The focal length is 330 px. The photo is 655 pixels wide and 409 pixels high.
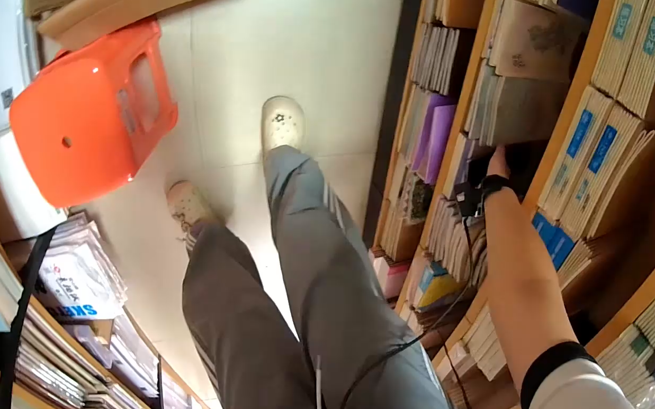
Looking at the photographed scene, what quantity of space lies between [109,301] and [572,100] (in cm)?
108.3

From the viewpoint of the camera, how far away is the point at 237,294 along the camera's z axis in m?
0.647

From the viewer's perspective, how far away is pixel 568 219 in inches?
13.79

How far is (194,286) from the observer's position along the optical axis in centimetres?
65.5

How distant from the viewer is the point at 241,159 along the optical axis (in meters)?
0.821

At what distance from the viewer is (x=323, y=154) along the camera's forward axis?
881 millimetres

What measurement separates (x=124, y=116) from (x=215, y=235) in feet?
1.301

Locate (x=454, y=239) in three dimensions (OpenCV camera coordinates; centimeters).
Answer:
(26.0, 7.2, 62.8)

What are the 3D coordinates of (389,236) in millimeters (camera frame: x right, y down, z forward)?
(178, 92, 922)

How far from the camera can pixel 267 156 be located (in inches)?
30.21

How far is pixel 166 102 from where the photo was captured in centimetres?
61.4

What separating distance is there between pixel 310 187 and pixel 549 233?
47.2 centimetres

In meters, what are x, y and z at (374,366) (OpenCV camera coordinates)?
(0.057, 0.218, 0.395)

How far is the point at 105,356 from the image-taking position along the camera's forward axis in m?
0.709

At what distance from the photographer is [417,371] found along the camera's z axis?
403 millimetres

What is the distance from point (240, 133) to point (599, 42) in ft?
2.478

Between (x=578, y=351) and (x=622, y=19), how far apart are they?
361 mm
